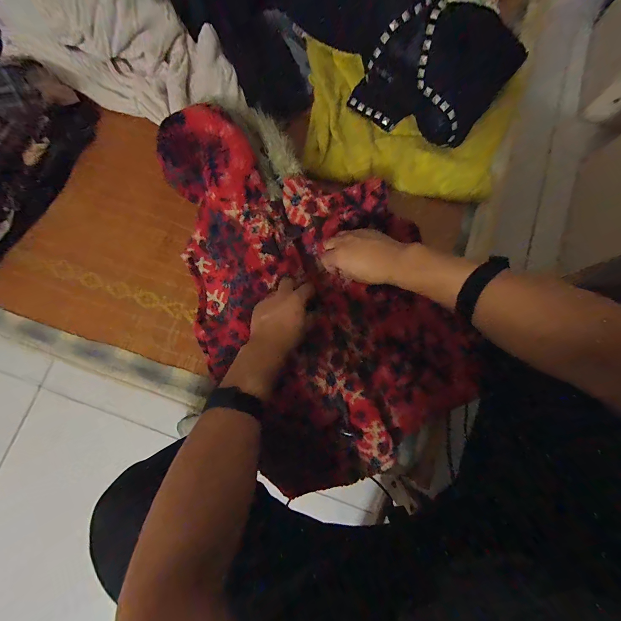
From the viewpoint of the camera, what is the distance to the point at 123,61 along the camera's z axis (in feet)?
2.03

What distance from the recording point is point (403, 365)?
51.6cm

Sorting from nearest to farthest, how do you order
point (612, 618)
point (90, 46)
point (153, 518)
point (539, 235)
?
point (153, 518) → point (612, 618) → point (90, 46) → point (539, 235)

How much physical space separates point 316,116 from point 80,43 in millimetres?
459

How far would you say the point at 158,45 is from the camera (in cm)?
58.1

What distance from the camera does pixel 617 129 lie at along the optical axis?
997mm

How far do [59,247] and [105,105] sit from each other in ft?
1.03

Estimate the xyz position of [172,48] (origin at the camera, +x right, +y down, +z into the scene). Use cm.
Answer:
(-27.2, -51.4, 59.1)

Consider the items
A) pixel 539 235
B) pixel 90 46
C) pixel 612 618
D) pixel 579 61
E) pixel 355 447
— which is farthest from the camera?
pixel 579 61

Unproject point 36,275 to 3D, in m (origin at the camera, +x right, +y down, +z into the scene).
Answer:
(-0.507, -0.066, 0.556)

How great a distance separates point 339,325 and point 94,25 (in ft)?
2.31

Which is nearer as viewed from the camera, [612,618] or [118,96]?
[612,618]

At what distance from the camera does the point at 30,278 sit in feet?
1.82

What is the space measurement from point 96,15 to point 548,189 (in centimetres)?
131.7

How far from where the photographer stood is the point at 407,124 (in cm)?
59.9

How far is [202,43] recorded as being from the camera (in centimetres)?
62.0

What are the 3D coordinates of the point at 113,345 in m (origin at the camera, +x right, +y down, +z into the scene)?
(-0.355, 0.064, 0.542)

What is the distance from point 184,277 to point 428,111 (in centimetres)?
55.8

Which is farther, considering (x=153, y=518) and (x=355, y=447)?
(x=355, y=447)

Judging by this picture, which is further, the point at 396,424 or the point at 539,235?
the point at 539,235

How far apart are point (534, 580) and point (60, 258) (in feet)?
2.83

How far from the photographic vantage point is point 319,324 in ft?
1.66

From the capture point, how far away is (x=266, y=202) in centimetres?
50.6
